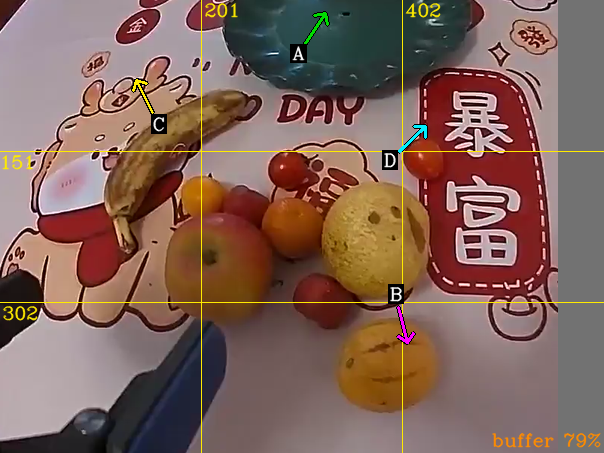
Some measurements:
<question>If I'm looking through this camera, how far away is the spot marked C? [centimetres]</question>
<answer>about 43.6 cm</answer>
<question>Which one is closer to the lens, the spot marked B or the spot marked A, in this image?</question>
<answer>the spot marked B</answer>
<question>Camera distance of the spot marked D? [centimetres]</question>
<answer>about 34.1 cm</answer>
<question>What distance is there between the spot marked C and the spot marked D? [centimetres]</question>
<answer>about 28.8 cm</answer>
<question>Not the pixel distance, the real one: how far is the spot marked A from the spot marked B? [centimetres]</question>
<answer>about 33.8 cm</answer>
